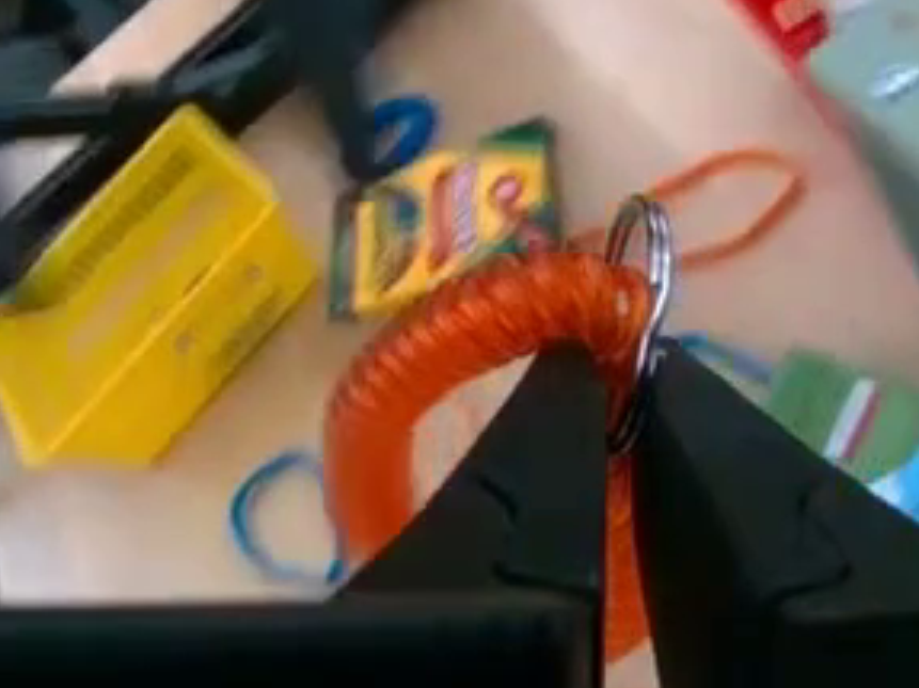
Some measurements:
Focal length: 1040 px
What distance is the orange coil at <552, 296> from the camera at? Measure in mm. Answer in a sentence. The orange coil at <552, 296> is at a depth of 104 mm.
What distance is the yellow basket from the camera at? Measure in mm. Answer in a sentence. The yellow basket is at a depth of 446 mm.
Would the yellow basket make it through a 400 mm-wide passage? yes
